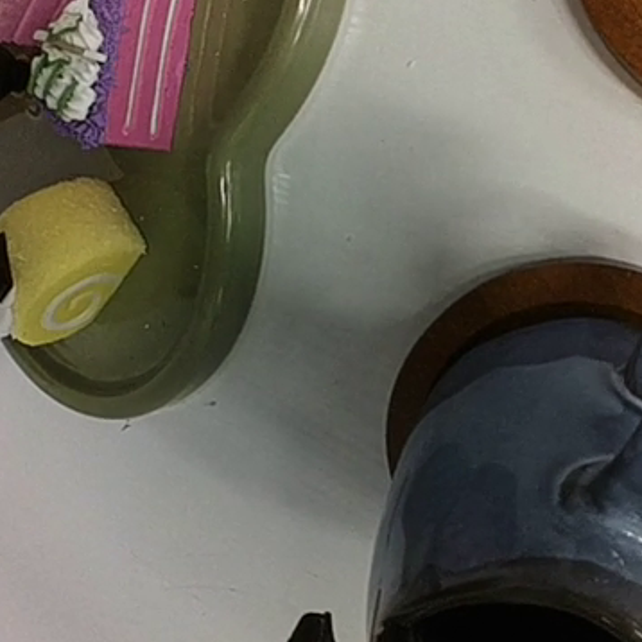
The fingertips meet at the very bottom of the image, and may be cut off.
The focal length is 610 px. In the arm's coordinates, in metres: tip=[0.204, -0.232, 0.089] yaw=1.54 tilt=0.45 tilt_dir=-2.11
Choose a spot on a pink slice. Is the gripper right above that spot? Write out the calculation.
Pink slice: at (149, 38)
Where the gripper would land: (372, 639)
Error right in the image ≈ -0.105 m
Error up in the image ≈ 0.121 m
Image right, in the arm's axes = (cos(yaw), sin(yaw)) = (cos(1.54), sin(1.54)) = (0.031, 1.000)
Image up, in the arm's axes = (-sin(yaw), cos(yaw)) = (-1.000, 0.031)
Move = error right × image right + error up × image up = -0.105 × (0.031, 1.000) + 0.121 × (-1.000, 0.031) = (-0.124, -0.101) m
New position = tip + move = (0.204, -0.232) + (-0.124, -0.101) = (0.080, -0.333) m
Length of the move = √((-0.124)² + (-0.101)²) = 0.160 m
Lined up (within 0.02 m)? 0.160 ≥ 0.02, so no
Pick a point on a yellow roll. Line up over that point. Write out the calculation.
Yellow roll: at (60, 262)
Where the gripper would land: (372, 639)
Error right in the image ≈ -0.132 m
Error up in the image ≈ 0.051 m
Image right, in the arm's axes = (cos(yaw), sin(yaw)) = (cos(1.54), sin(1.54)) = (0.031, 1.000)
Image up, in the arm's axes = (-sin(yaw), cos(yaw)) = (-1.000, 0.031)
Move = error right × image right + error up × image up = -0.132 × (0.031, 1.000) + 0.051 × (-1.000, 0.031) = (-0.055, -0.130) m
New position = tip + move = (0.204, -0.232) + (-0.055, -0.130) = (0.149, -0.362) m
Length of the move = √((-0.055)² + (-0.130)²) = 0.141 m
Already lined up (within 0.02 m)? 0.141 ≥ 0.02, so no
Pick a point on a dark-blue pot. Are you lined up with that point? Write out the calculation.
Dark-blue pot: at (535, 513)
Where the gripper would land: (372, 639)
Error right in the image ≈ 0.023 m
Error up in the image ≈ 0.026 m
Image right, in the arm's axes = (cos(yaw), sin(yaw)) = (cos(1.54), sin(1.54)) = (0.031, 1.000)
Image up, in the arm's axes = (-sin(yaw), cos(yaw)) = (-1.000, 0.031)
Move = error right × image right + error up × image up = 0.023 × (0.031, 1.000) + 0.026 × (-1.000, 0.031) = (-0.025, 0.024) m
New position = tip + move = (0.204, -0.232) + (-0.025, 0.024) = (0.179, -0.208) m
Length of the move = √((-0.025)² + 0.024²) = 0.035 m
Lined up (within 0.02 m)? 0.035 ≥ 0.02, so no
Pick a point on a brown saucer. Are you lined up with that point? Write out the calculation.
Brown saucer: at (445, 343)
Where the gripper would land: (372, 639)
Error right in the image ≈ -0.014 m (measured in the arm's xy plane; from this camera angle, the point appears right of the landing spot)
Error up in the image ≈ 0.030 m
Image right, in the arm's axes = (cos(yaw), sin(yaw)) = (cos(1.54), sin(1.54)) = (0.031, 1.000)
Image up, in the arm's axes = (-sin(yaw), cos(yaw)) = (-1.000, 0.031)
Move = error right × image right + error up × image up = -0.014 × (0.031, 1.000) + 0.030 × (-1.000, 0.031) = (-0.030, -0.013) m
New position = tip + move = (0.204, -0.232) + (-0.030, -0.013) = (0.174, -0.245) m
Length of the move = √((-0.030)² + (-0.013)²) = 0.033 m
Lined up (within 0.02 m)? 0.033 ≥ 0.02, so no
